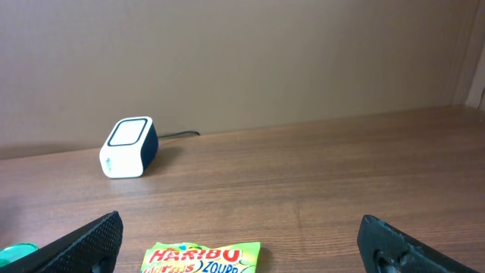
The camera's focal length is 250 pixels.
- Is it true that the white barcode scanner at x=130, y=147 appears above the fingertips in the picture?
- yes
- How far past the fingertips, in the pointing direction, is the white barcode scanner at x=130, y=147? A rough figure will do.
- 36 cm
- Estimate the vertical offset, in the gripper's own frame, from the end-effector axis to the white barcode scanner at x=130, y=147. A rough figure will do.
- 15 cm down
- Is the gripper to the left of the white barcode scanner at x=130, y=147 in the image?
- no
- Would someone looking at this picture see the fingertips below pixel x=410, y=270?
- no
